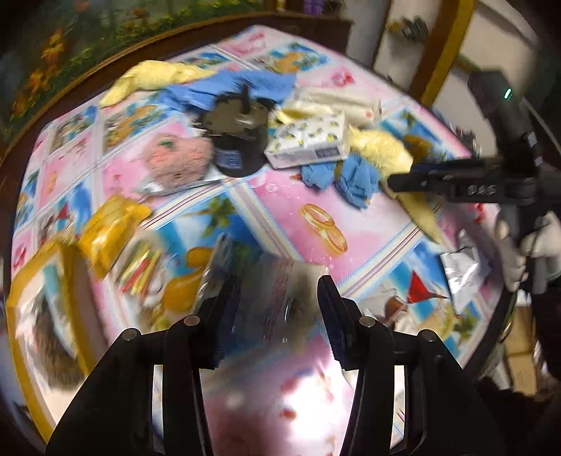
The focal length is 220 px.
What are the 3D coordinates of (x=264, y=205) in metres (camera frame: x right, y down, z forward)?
(-0.011, -0.022, 0.188)

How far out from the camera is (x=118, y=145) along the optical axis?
0.731 ft

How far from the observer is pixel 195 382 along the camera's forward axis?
49 millimetres

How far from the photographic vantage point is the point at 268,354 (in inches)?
5.36

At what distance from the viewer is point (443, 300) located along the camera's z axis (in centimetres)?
15.3

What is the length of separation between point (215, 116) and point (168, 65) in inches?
10.04

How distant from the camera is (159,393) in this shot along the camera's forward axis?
113 millimetres

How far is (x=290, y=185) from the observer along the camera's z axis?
19.8 centimetres

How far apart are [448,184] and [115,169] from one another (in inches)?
13.55

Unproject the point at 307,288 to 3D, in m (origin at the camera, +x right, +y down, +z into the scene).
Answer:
(0.022, 0.045, 0.158)

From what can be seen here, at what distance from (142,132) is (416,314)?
37.9cm

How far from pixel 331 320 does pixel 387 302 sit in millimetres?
98

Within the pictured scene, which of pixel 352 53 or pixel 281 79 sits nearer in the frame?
pixel 281 79

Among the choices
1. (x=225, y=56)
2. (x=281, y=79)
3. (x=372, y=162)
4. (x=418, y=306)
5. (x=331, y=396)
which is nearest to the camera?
(x=331, y=396)

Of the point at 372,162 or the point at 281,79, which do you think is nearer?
the point at 372,162

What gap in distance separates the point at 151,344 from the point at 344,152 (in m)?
0.180

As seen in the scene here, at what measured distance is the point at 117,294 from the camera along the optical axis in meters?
0.145

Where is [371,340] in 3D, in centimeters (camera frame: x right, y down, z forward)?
(3.4, 4.0, 6.5)

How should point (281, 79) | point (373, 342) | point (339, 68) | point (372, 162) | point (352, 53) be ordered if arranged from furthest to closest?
point (352, 53), point (339, 68), point (281, 79), point (372, 162), point (373, 342)

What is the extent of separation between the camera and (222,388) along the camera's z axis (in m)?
0.122

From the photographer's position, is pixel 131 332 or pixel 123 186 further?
pixel 123 186

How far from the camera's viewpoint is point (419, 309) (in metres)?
0.151

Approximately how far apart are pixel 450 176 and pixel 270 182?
0.524 ft
